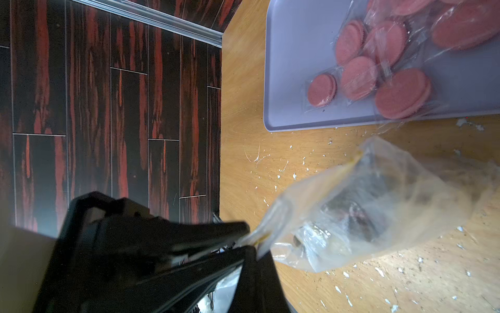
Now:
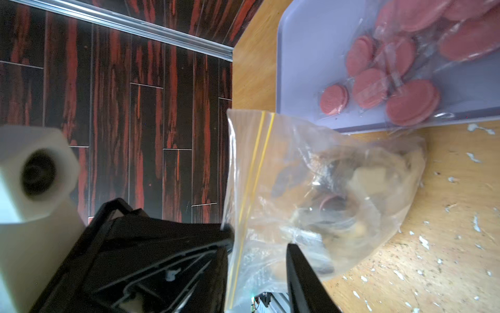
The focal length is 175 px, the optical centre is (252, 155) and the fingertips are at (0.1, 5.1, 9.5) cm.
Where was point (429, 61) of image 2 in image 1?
[420, 49]
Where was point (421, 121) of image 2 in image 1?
[411, 114]
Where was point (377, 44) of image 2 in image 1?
[367, 30]
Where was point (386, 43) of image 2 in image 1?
[376, 28]
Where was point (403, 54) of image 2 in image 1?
[394, 41]
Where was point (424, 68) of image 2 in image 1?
[415, 57]
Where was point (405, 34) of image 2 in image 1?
[397, 18]
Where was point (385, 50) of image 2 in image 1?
[375, 36]
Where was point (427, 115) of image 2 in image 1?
[418, 107]
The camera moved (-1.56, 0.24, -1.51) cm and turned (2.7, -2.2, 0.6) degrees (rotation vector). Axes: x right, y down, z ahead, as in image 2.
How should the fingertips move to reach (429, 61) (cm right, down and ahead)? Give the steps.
In image 1: (420, 49)
Lens distortion: small
With the camera's turn undone = (420, 49) rotated by (-2.7, 2.2, -0.6) degrees = (427, 54)
Disparity in y = 54 − 61 = -7 px, too small to triangulate
Depth by eye ≈ 17.4 cm
Right of the camera ≈ 17.6 cm
Down from the camera ≈ -8.8 cm
Offset = (right, down, depth) − fingertips = (17.6, -8.8, 17.4) − (0.1, 5.1, 9.5) = (17.5, -13.9, 7.9) cm
Between the fingers? no
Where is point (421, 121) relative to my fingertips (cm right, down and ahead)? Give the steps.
In image 1: (411, 114)
Lens distortion: small
With the camera's turn undone = (411, 114) rotated by (-2.7, 2.2, -0.6) degrees = (422, 120)
Disparity in x = 422 − 421 = 1 px, too small to triangulate
Depth by eye ≈ 17.6 cm
Right of the camera ≈ 17.0 cm
Down from the camera ≈ -3.1 cm
Offset = (right, down, depth) − fingertips = (17.0, -3.1, 17.6) − (0.1, 5.1, 9.5) = (16.9, -8.2, 8.1) cm
Between the fingers? no
